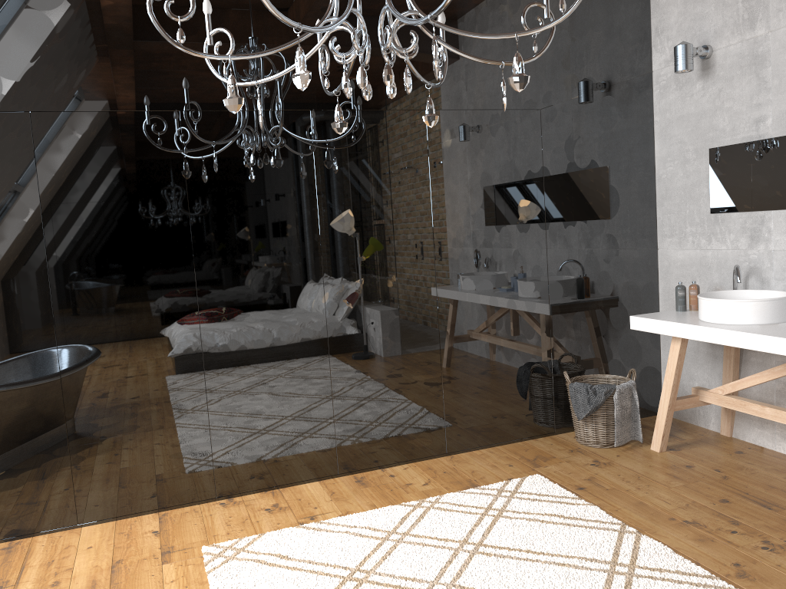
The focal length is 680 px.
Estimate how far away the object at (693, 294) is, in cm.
391.5
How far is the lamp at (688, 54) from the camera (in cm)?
386.8
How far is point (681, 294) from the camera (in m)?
3.89
